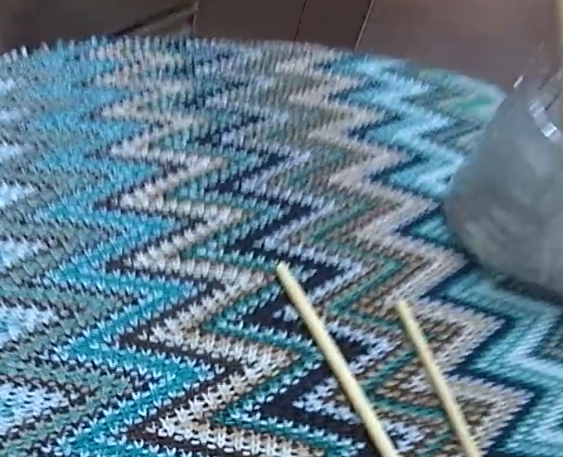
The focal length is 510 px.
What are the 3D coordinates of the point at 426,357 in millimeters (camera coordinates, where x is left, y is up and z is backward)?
(-66, -56, -219)

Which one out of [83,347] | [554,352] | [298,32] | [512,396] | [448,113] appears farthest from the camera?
[298,32]

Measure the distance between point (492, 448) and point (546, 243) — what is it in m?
0.113

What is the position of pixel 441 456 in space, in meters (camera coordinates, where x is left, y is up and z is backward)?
(-0.069, -0.093, -0.191)

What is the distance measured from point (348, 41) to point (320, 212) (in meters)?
0.904

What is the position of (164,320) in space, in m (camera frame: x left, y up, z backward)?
(0.049, -0.038, -0.208)

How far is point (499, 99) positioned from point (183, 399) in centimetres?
37.5

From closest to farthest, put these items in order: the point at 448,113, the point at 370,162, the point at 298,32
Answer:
the point at 370,162 → the point at 448,113 → the point at 298,32

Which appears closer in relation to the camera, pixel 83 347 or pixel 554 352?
pixel 83 347

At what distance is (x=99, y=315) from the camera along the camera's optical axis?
0.204 m

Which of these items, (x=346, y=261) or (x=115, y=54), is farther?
(x=115, y=54)

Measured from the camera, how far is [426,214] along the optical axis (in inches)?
11.44

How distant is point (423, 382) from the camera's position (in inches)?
8.42

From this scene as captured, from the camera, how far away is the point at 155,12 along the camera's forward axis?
49.3 centimetres

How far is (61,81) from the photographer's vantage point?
31.1cm

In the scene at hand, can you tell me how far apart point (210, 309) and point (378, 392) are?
8.1 centimetres

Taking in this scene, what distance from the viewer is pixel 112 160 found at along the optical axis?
267mm

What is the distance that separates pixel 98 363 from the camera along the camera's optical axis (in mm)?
190

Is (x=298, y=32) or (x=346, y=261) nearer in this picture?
(x=346, y=261)

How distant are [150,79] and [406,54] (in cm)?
87.0

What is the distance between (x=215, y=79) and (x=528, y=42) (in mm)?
823

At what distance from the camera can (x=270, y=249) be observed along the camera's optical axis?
246 millimetres

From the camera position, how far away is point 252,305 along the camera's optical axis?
0.222 metres
